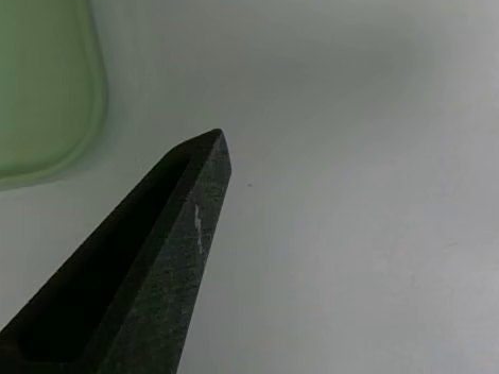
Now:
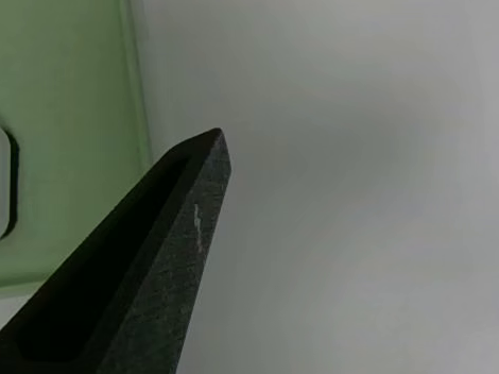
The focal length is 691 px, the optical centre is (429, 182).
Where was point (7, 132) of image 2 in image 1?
out of view
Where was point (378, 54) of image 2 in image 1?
out of view
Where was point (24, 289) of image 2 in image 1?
out of view
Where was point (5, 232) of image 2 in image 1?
out of view
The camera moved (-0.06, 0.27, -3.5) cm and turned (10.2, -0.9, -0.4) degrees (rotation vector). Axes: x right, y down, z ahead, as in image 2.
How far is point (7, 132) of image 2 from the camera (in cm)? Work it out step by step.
Match in image 1: out of view, so can't triangulate
Estimated depth: about 32.9 cm
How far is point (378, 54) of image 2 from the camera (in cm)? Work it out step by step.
Match in image 1: out of view, so can't triangulate
Estimated depth: about 33.8 cm
